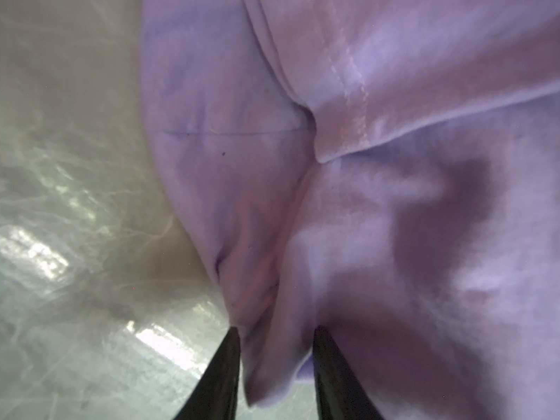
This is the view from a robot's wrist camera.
Given 3 cm, is point column 286, row 69 nearer the camera than that? Reply YES or NO.
=> NO
From the camera, how far is point column 200, row 31?
=> 8.3 cm from the camera.
I need the actual distance from point column 250, row 394 to point column 195, row 98, not the on-screen one.
=> They're about 10.3 cm apart.
What's the depth to point column 51, row 368?
=> Around 9.0 cm.
How far is point column 369, row 382 to point column 200, row 31?
=> Best guess: 12.9 cm.
